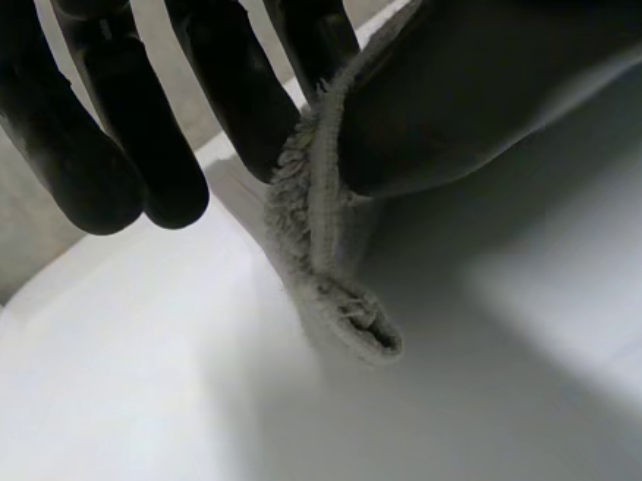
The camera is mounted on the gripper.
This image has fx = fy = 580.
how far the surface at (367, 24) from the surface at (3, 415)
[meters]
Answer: 0.519 m.
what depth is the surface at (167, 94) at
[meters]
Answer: 0.609 m.
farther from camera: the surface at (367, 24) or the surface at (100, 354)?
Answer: The surface at (367, 24).
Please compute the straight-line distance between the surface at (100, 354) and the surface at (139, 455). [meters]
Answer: 0.120 m.
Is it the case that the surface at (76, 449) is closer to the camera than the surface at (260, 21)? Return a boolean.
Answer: True
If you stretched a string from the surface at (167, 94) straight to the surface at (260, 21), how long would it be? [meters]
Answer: 0.127 m.
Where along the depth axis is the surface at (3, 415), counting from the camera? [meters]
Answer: 0.343 m.
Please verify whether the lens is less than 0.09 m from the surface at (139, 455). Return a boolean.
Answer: False
